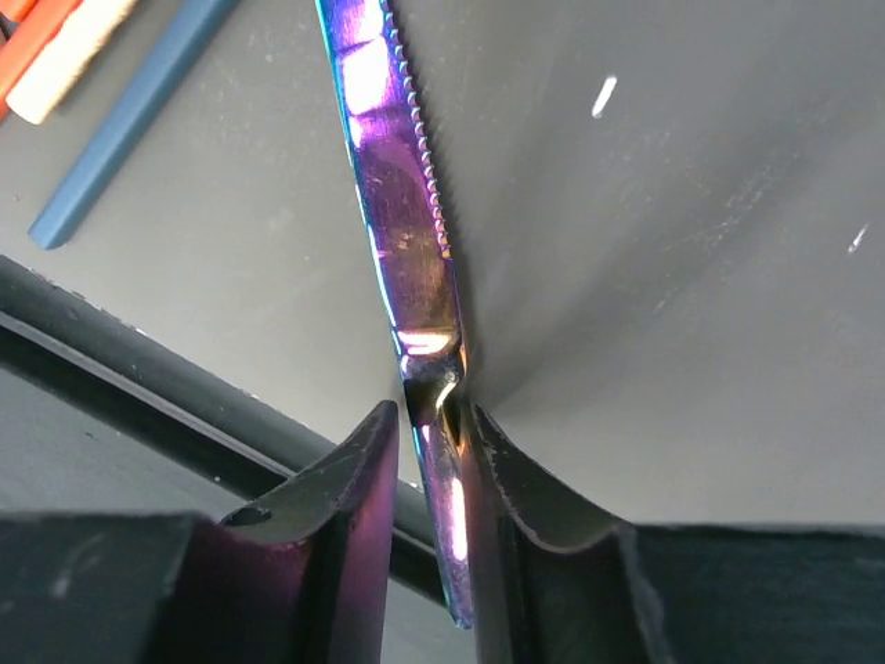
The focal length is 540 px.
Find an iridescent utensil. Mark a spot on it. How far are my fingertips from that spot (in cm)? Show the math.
Where the fingertips would meet: pixel (428, 410), depth ≈ 14.9 cm
Iridescent utensil: pixel (389, 151), depth ≈ 11.5 cm
Ahead = object depth − fingertip depth = 11.5 − 14.9 = -3.4 cm
Right of the fingertips ≈ -0.8 cm
Down from the fingertips ≈ -6.0 cm
Total distance = √(ahead² + right² + down²) = √((-3.4)² + (-0.8)² + (-6.0)²) = 6.9 cm
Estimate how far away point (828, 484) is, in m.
0.142
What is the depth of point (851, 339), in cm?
12.3
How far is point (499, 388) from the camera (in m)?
0.146
